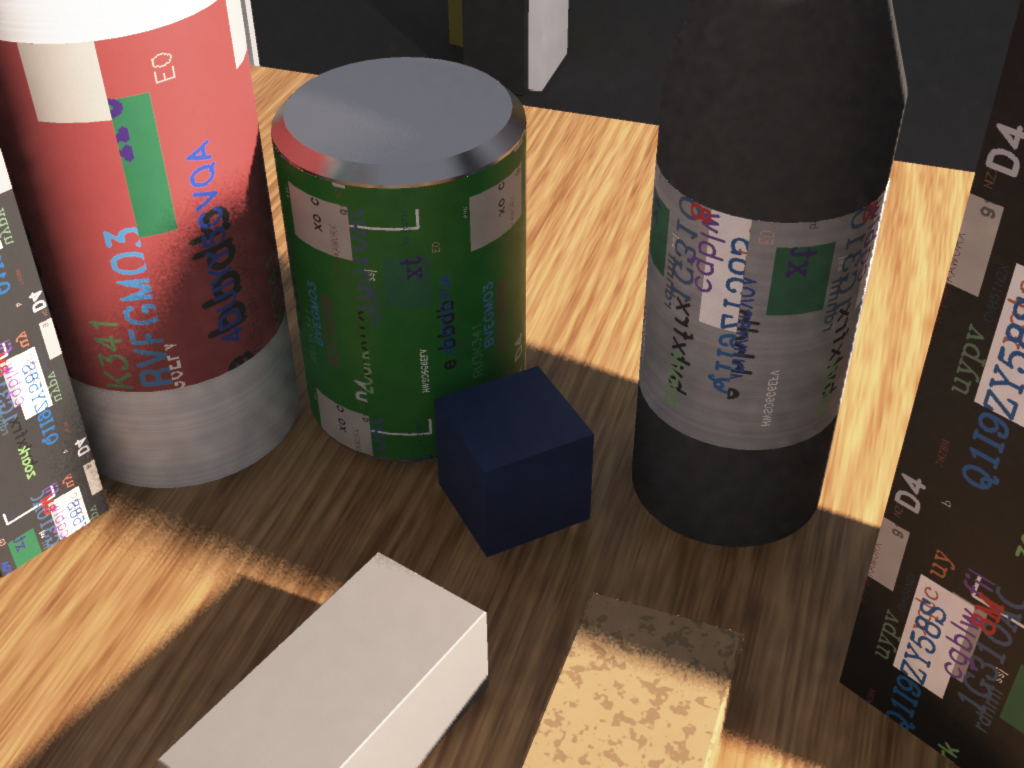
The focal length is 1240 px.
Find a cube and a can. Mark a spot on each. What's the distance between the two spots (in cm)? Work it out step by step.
Cube: pixel (514, 459), depth ≈ 35.4 cm
Can: pixel (403, 243), depth ≈ 34.6 cm
Gap across the image ≈ 6.8 cm
Depth gap = 35.4 - 34.6 = 0.8 cm
Straight-line distance = √(gap across the image² + depth gap²) = √(6.8² + 0.8²) = 6.8 cm
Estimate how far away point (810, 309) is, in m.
0.320
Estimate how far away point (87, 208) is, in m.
0.330
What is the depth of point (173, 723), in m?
0.328
